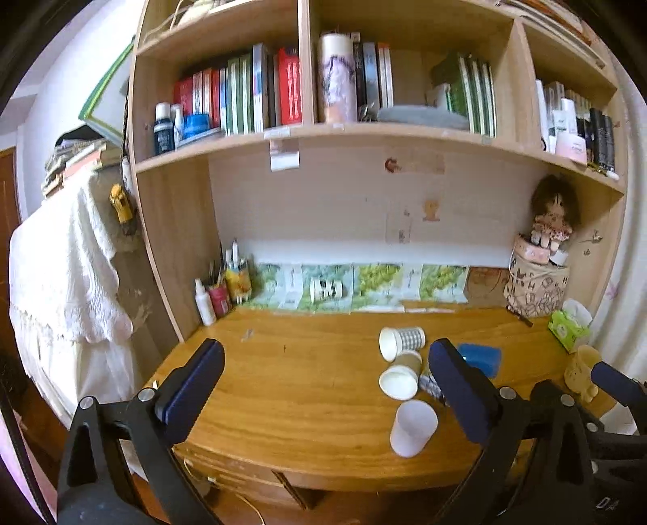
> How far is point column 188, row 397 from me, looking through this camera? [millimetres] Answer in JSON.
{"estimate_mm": 74}
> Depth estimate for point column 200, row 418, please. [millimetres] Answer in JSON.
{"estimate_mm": 362}
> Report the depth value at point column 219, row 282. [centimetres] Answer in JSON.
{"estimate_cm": 63.7}
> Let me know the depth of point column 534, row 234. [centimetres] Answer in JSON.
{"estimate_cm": 53.1}
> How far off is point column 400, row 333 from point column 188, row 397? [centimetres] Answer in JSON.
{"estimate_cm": 46.2}
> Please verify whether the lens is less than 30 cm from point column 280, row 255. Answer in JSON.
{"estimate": false}
